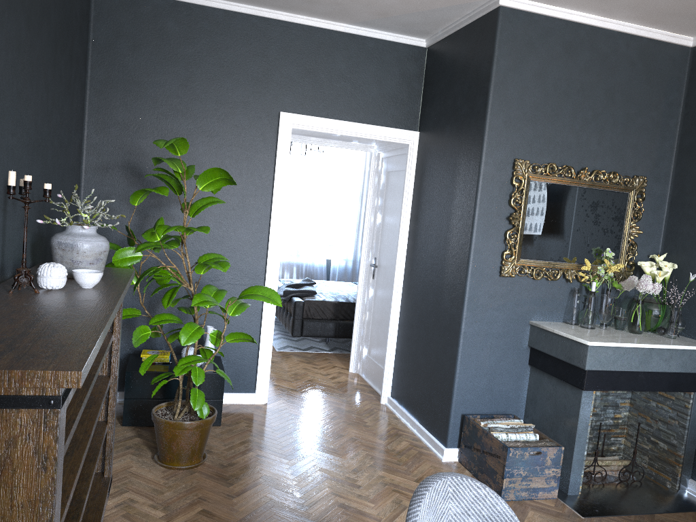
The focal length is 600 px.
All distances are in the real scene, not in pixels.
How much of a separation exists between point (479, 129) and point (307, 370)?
303cm

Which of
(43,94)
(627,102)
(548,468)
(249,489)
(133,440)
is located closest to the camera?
(43,94)

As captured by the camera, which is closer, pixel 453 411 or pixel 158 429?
pixel 158 429

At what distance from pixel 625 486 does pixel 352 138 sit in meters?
3.46

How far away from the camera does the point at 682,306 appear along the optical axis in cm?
398

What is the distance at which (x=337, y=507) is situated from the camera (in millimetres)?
3239

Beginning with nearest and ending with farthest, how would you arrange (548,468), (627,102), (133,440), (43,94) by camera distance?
1. (43,94)
2. (548,468)
3. (133,440)
4. (627,102)

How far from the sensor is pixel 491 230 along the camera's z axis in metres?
3.93

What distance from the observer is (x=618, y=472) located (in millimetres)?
3993

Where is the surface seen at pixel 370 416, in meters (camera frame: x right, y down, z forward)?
(0.18, 1.15, 4.75)

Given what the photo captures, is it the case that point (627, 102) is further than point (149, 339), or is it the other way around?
point (149, 339)

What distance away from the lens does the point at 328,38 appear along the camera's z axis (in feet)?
15.1

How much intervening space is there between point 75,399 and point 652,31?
4.12 meters

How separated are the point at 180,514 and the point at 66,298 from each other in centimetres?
141

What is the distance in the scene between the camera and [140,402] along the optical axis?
4.04m

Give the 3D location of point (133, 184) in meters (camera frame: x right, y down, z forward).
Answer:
(-1.55, -0.62, 4.35)

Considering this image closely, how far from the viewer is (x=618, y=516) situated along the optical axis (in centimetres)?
346

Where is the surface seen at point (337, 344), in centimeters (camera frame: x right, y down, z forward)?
(-13, 88, 718)

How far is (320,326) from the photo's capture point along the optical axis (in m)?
6.68

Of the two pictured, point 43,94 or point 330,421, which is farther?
point 330,421

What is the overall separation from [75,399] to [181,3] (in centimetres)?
325

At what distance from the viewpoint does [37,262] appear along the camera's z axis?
3046 mm

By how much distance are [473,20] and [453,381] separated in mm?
2436
